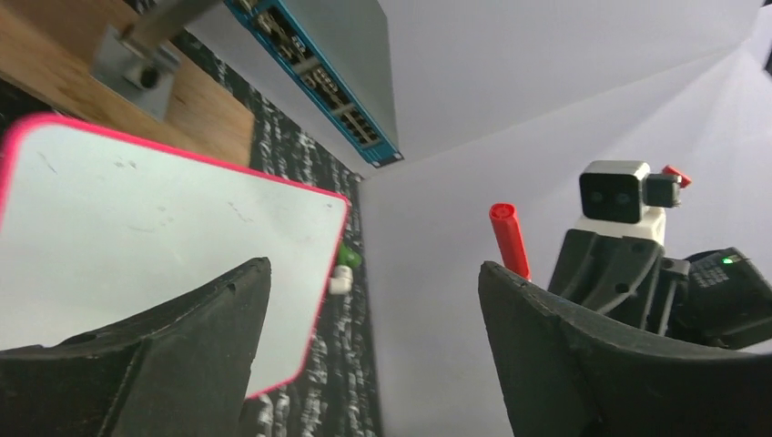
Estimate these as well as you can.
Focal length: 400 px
1. Facing the camera, which way do I nudge the small red cap at (668, 170) so it gets nearer the red-capped marker at (505, 222), my right or left?
A: left B: right
B
2. To make space for a caption beside the red-capped marker at (505, 222), away from the small red cap at (668, 170), should the image be padded on the right or left edge?
A: right B: left
B
